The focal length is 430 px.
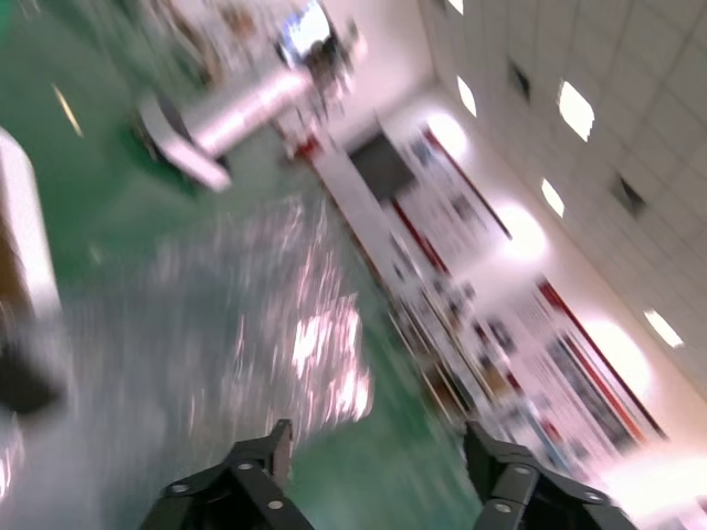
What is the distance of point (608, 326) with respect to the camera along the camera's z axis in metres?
6.40

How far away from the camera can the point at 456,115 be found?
25.010 feet

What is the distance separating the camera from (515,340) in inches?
262.31

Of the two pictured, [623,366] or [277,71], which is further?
[623,366]

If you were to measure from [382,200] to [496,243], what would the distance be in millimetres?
1987

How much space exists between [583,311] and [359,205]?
3.85 meters

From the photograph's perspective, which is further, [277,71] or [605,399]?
[605,399]

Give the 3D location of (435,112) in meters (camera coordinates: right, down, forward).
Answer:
(1.426, -2.779, 7.698)

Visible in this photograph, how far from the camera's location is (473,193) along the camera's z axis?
726.4 centimetres

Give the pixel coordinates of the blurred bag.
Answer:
(222, 321)

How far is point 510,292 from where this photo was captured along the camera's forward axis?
22.682 ft

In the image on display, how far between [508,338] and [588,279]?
5.034 ft

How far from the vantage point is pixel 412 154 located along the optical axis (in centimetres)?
757.8

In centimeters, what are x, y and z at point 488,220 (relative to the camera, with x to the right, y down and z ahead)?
(219.0, -78.4, 712.5)

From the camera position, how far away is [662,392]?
599.3cm

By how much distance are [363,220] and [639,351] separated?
4.54 m

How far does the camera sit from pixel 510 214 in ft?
23.46
